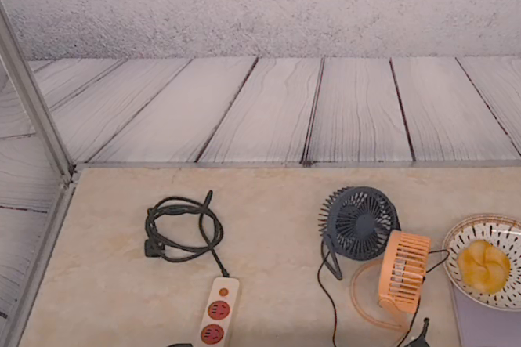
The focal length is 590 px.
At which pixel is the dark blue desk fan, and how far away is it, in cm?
(356, 222), 101.9 cm
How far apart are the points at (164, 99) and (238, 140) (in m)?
0.170
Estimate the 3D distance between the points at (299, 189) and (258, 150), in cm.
13.0
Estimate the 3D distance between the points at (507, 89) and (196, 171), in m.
0.644
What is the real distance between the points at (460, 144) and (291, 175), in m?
0.359
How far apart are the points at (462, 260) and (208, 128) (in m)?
0.565
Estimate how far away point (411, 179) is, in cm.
121.7
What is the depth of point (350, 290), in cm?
102.4
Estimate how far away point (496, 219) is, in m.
1.094
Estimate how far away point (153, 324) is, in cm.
100.6
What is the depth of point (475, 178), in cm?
122.3
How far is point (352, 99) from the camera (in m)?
1.146
